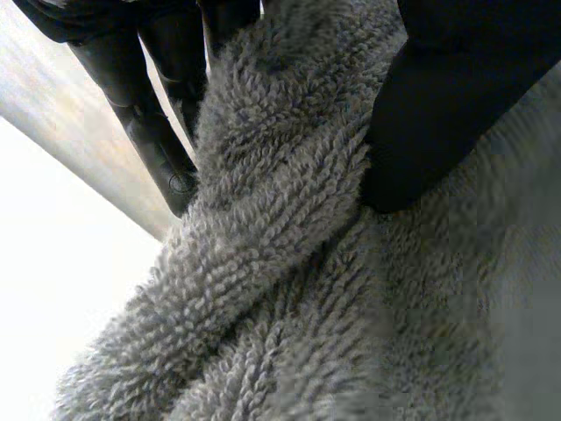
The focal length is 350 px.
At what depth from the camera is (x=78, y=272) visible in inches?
18.39

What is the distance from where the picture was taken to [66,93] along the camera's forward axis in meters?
0.50

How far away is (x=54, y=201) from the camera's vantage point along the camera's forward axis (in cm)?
48.3

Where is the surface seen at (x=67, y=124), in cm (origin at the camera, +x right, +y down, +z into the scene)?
(-31.3, -13.0, 50.0)

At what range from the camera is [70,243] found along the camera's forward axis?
1.552 feet

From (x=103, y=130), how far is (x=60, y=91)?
0.292 ft

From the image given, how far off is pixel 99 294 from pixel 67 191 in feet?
0.51

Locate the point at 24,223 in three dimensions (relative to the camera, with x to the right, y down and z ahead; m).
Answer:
(-0.355, 0.013, 0.471)

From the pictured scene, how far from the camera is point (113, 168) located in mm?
495

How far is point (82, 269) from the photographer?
0.47m

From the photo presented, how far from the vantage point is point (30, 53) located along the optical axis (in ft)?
1.65

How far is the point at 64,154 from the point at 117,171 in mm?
87

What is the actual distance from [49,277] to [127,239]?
0.378 feet

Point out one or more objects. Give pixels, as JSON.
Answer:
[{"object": "grey towel", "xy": [289, 264]}]

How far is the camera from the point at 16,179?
0.49 metres
